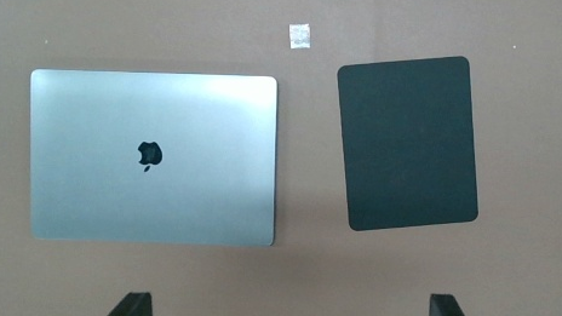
Prompt: Suppose the image is rotated so its right edge becomes the top edge. Would the small white tag at (299, 30) be below or above the silver laptop?
Response: Above.

Prompt: One person says the small white tag at (299, 30) is left of the silver laptop in the camera view; another says right. Which word did the mistaken person use: right or left?
Response: Left.

